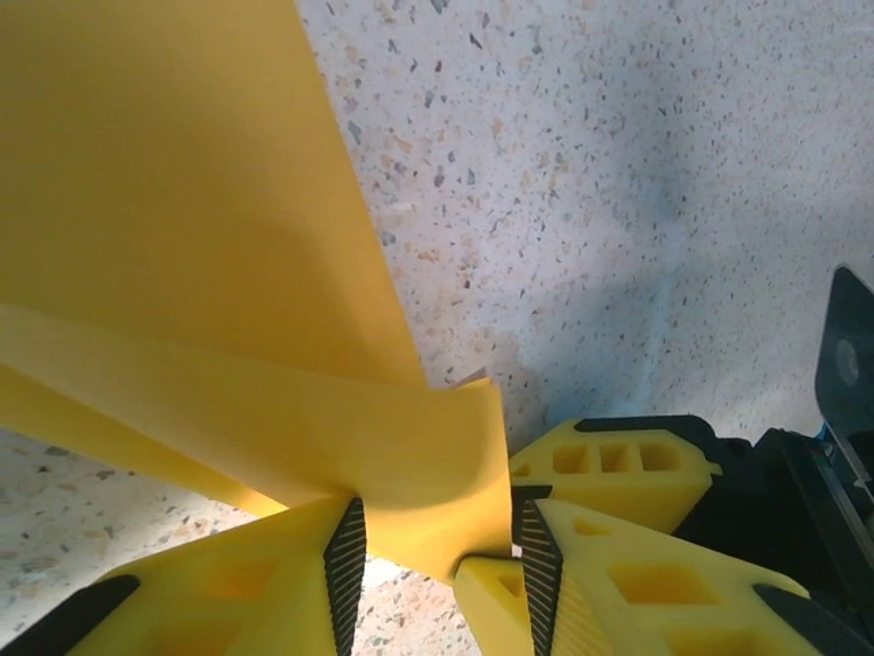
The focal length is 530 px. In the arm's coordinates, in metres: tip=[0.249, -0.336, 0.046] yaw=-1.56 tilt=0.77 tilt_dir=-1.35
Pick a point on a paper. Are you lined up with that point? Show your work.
Paper: at (410, 465)
Where the gripper would land if lowered vertically: (389, 483)
Error right in the picture ≈ 0.005 m
Error up in the picture ≈ 0.002 m
Picture right, in the arm's axes = (cos(yaw), sin(yaw)) = (cos(-1.56), sin(-1.56)) = (0.011, -1.000)
Picture up, in the arm's axes = (-sin(yaw), cos(yaw)) = (1.000, 0.011)
Move = error right × picture right + error up × picture up = 0.005 × (0.011, -1.000) + 0.002 × (1.000, 0.011) = (0.002, -0.005) m
New position = tip + move = (0.249, -0.336) + (0.002, -0.005) = (0.251, -0.341) m
Distance to move = √(0.002² + (-0.005)²) = 0.005 m
Lined up (within 0.02 m)? 0.005 < 0.02, so yes
